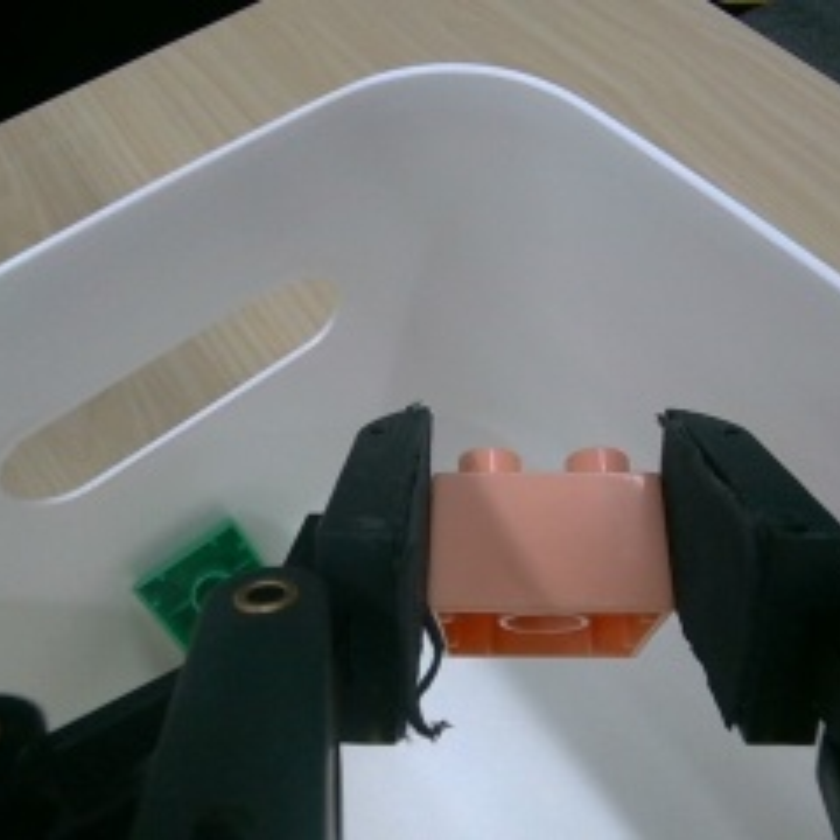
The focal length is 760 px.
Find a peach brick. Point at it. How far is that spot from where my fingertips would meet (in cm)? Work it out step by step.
Where the fingertips would meet: pixel (542, 462), depth ≈ 11.2 cm
Peach brick: pixel (547, 558), depth ≈ 9.5 cm
Forward = object depth − fingertip depth = 9.5 − 11.2 = -1.7 cm
Right of the fingertips ≈ -0.1 cm
Down from the fingertips ≈ 1.1 cm
Straight-line distance = √(forward² + right² + down²) = √((-1.7)² + (-0.1)² + 1.1²) = 2.0 cm
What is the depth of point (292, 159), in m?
0.148
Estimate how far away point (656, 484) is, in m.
0.100
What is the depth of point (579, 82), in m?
0.365
